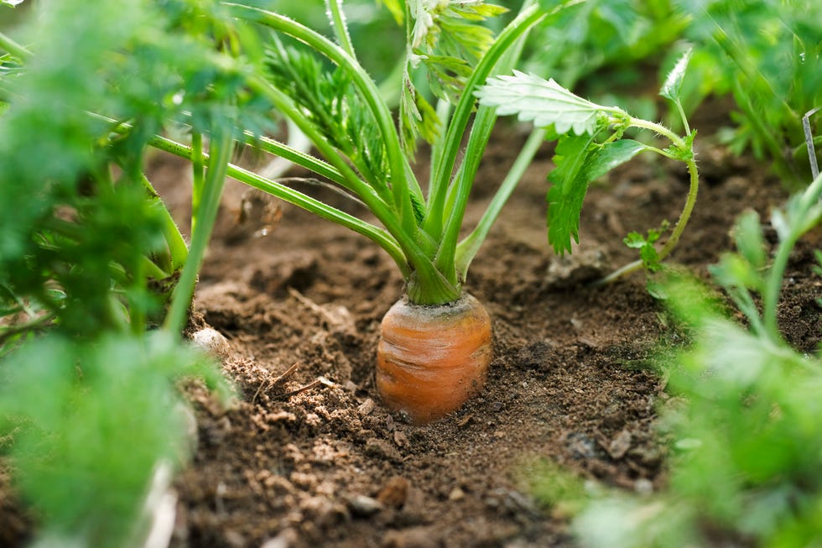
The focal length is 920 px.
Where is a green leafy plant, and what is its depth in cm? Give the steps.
Position in the image: (593, 150)
Opposite edges: (499, 76), (684, 229)
Apparent size = √((684 − 499)² + (229 − 76)²) = 240 px
Actual size ≈ 7.8 cm
Depth = focal length × actual size / apparent size = 920 × 7.8 / 240 = 29.9 cm
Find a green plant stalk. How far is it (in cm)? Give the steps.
Position in the image: (471, 169)
Opposite edges: (441, 269), (527, 2)
Apparent size = √((527 − 441)² + (269 − 2)²) = 281 px
Actual size ≈ 9.6 cm
Depth = focal length × actual size / apparent size = 920 × 9.6 / 281 = 31.4 cm
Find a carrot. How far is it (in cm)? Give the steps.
Position in the image: (432, 357)
Opposite edges: (390, 407), (479, 301)
Apparent size = √((479 − 390)² + (407 − 301)²) = 138 px
Actual size ≈ 4.8 cm
Depth = focal length × actual size / apparent size = 920 × 4.8 / 138 = 32.0 cm
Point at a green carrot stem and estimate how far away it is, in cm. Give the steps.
Position in the image: (299, 201)
Opposite edges: (156, 136), (408, 264)
Apparent size = √((408 − 156)² + (264 − 136)²) = 283 px
Actual size ≈ 9.3 cm
Depth = focal length × actual size / apparent size = 920 × 9.3 / 283 = 30.2 cm
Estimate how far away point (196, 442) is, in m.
0.267
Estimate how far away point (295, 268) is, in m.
0.410
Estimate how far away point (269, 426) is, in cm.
28.9
